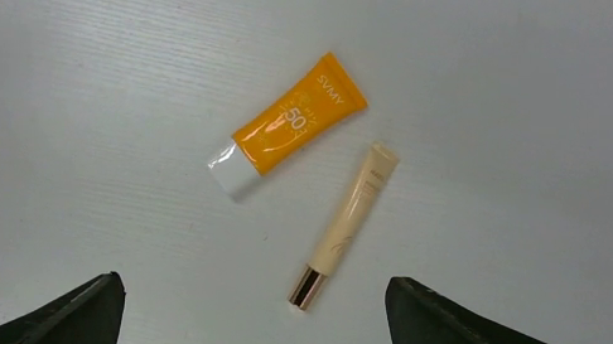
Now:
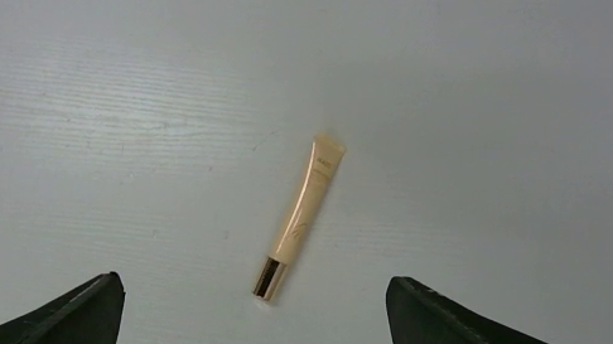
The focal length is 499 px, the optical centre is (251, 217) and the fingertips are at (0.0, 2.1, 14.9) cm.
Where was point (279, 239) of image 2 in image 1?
[321, 250]
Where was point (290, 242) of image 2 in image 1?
[333, 254]
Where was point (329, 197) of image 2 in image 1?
[377, 207]
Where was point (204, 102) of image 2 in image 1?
[254, 92]
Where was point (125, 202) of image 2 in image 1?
[162, 192]
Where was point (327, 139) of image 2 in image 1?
[382, 150]
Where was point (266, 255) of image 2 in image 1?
[306, 264]
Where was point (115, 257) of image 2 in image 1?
[148, 248]
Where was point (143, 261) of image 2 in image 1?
[176, 255]
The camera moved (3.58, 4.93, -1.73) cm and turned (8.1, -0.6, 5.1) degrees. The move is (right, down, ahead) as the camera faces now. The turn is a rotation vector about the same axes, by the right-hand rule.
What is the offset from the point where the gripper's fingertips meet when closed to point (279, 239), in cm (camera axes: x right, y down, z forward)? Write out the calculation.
Match in image 1: (321, 250)
Lens distortion: small
With the camera's turn undone = (321, 250) rotated by (-8.1, 0.6, -5.1) degrees = (334, 315)
Shift in y = 315 - 239 = 76 px
Pixels from centre = 315 - 217 = 98 px
Depth = (focal length * move down - pixels from centre * move ahead) / shift = (499 * 4.93 - 98 * (-1.73)) / 76 = (2460.07 - (-169.54)) / 76 = 2629.61 / 76 = 34.6 cm
Right of the camera = (x - centre x) * depth / focal length = (279 - 251) * 34.6 / 499 = 1.9 cm
Down from the camera = (y - centre y) * depth / focal length = (239 - 217) * 34.6 / 499 = 1.5 cm
Offset = (right, down, depth) - fingertips = (1.9, 1.5, 34.6) - (0.0, 2.1, 14.9) = (1.9, -0.6, 19.7) cm
Between the fingers? no
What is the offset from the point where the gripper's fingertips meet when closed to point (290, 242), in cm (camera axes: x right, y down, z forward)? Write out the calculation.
Match in image 1: (333, 254)
Lens distortion: small
With the camera's turn undone = (333, 254) rotated by (-8.1, 0.6, -5.1) degrees = (346, 318)
Shift in y = 318 - 242 = 76 px
Pixels from centre = 318 - 217 = 101 px
Depth = (focal length * move down - pixels from centre * move ahead) / shift = (499 * 4.93 - 101 * (-1.73)) / 76 = (2460.07 - (-174.73)) / 76 = 2634.8 / 76 = 34.7 cm
Right of the camera = (x - centre x) * depth / focal length = (290 - 251) * 34.7 / 499 = 2.7 cm
Down from the camera = (y - centre y) * depth / focal length = (242 - 217) * 34.7 / 499 = 1.7 cm
Offset = (right, down, depth) - fingertips = (2.7, 1.7, 34.7) - (0.0, 2.1, 14.9) = (2.7, -0.4, 19.8) cm
Between the fingers? no
